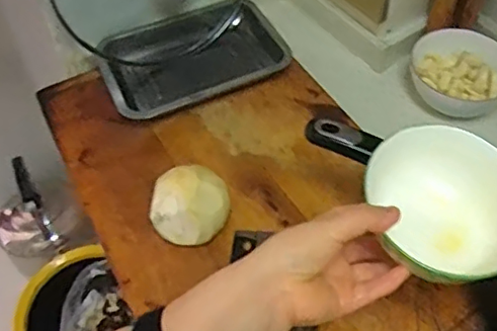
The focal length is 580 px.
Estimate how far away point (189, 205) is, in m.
0.63
